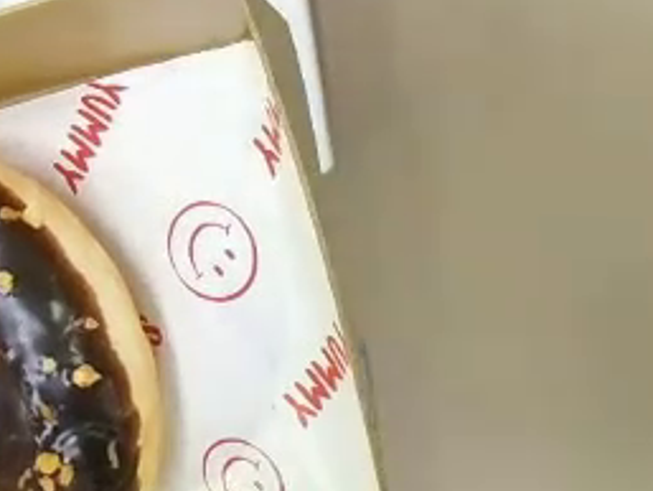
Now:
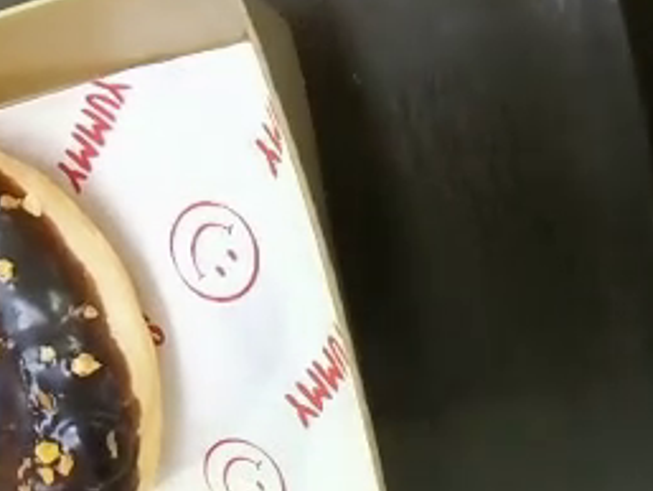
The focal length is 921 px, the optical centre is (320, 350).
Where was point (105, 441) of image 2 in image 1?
moved
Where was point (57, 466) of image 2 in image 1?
moved
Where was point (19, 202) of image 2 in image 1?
moved
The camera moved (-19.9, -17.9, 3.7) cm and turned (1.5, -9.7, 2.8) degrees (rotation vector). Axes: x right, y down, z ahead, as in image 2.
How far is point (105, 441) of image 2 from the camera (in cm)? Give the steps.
Match in image 1: it moved, so can't triangulate
Estimated depth ~ 14.3 cm
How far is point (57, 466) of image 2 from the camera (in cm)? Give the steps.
Match in image 1: it moved, so can't triangulate
Estimated depth ~ 14.3 cm
